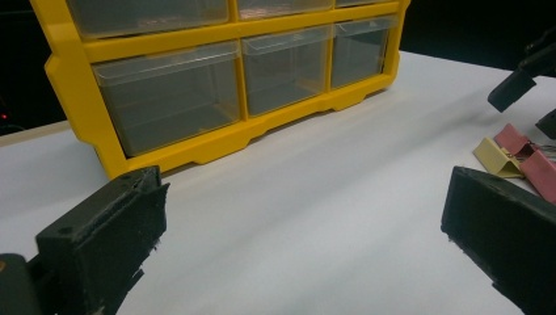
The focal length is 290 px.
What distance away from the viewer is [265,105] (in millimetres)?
311

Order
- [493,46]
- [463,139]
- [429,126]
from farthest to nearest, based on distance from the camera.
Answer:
[493,46], [429,126], [463,139]

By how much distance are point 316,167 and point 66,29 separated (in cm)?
21.4

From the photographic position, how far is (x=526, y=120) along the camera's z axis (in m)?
0.341

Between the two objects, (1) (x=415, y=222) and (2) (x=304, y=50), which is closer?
(1) (x=415, y=222)

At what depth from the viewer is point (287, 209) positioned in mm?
227

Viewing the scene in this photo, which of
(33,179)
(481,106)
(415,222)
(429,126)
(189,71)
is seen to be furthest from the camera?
(481,106)

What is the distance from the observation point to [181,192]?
248 millimetres

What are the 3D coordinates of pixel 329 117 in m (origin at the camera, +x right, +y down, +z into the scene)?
(0.065, -0.051, 0.359)

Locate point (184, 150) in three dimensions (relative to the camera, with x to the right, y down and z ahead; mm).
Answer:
(-86, -7, 262)

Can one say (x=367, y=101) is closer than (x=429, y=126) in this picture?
No

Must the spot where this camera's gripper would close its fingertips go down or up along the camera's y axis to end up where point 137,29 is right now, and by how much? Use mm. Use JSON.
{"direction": "up", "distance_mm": 101}

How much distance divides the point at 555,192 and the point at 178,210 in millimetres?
293

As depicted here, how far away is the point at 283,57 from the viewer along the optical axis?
0.298 m

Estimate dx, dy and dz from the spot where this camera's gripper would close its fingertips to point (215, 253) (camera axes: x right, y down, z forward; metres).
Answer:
(-0.052, 0.058, 0.080)

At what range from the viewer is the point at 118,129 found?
0.760 ft

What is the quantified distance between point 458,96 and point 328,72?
20.4cm

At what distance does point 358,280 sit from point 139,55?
0.718ft

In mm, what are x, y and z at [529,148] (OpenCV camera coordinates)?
(236, -8, 265)

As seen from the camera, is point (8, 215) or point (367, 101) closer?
point (8, 215)

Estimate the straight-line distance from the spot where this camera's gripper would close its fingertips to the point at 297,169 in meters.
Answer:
0.156

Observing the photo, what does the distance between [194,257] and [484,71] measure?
55.8cm

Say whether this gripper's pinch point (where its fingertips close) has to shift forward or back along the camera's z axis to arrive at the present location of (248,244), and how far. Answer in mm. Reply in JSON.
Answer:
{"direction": "forward", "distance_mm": 85}

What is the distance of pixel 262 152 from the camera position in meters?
0.295

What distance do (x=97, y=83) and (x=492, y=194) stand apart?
9.08 inches

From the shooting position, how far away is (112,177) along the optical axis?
231 millimetres

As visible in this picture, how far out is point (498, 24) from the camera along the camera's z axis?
505 millimetres
